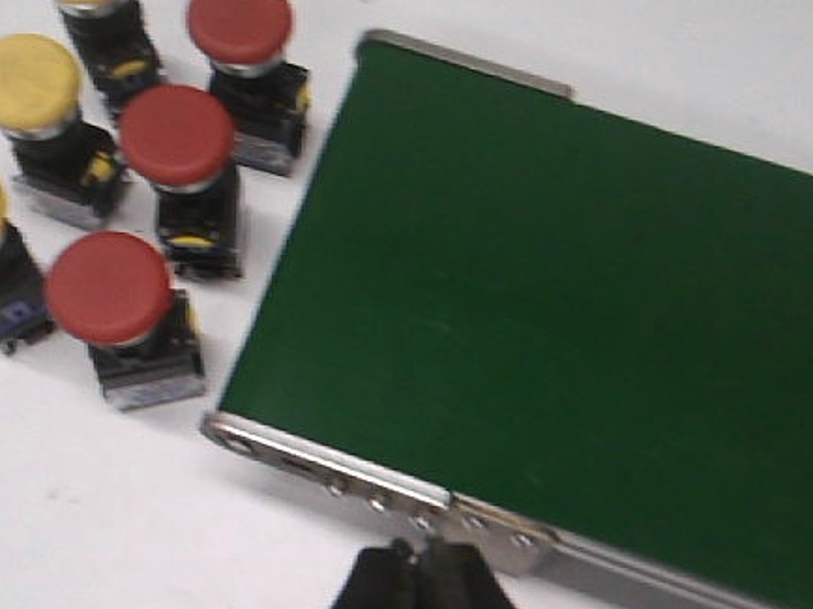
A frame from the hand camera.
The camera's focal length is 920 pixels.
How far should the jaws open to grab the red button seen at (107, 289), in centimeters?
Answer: 3.6 centimeters.
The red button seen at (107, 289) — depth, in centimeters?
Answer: 28.6 centimeters.
